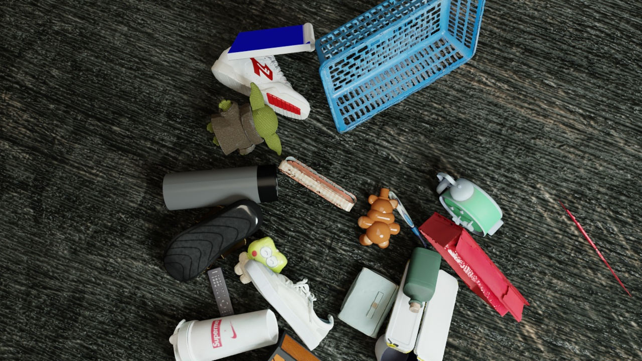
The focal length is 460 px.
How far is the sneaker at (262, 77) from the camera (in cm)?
103.1
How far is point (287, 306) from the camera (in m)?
0.936
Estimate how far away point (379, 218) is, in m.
0.984
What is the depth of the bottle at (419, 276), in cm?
94.5
